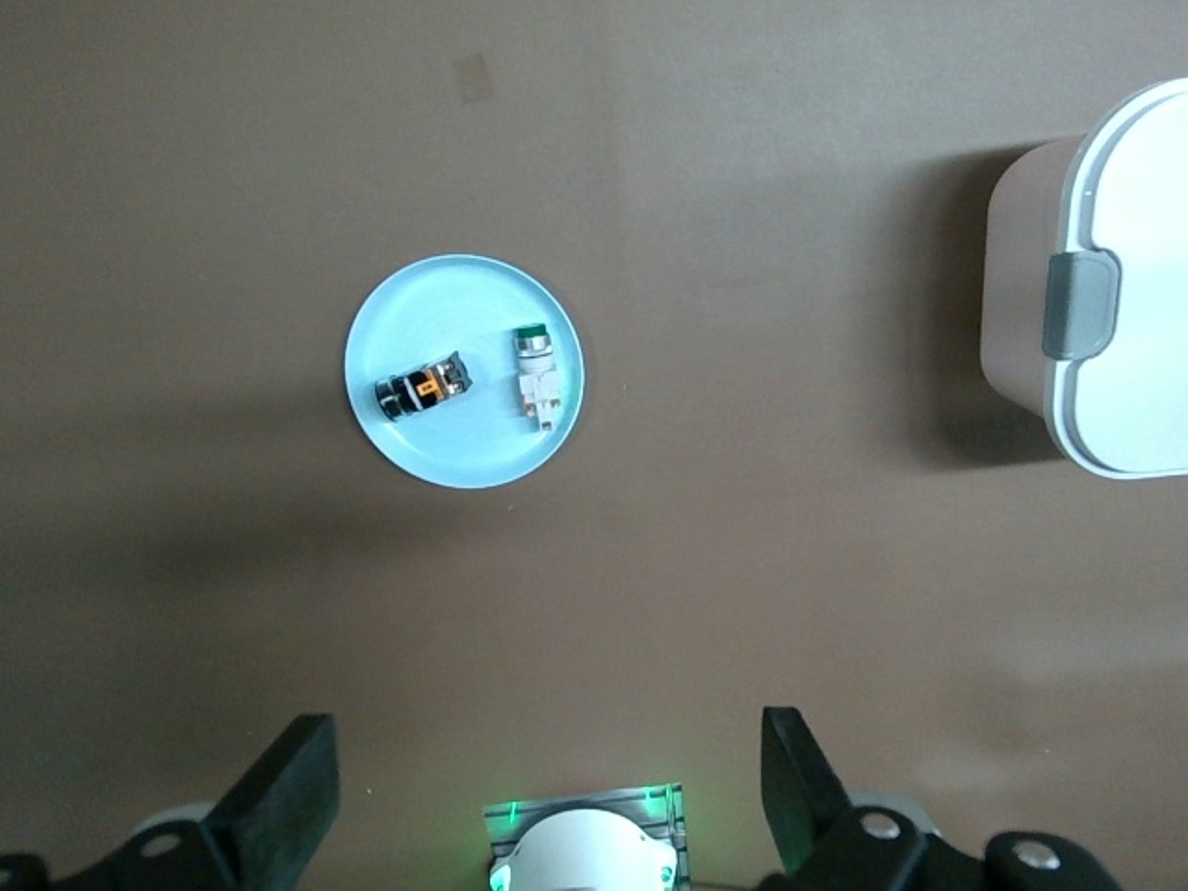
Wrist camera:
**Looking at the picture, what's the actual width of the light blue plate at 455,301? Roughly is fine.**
Around 7 inches

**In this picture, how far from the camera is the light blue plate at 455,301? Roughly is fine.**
Around 22 inches

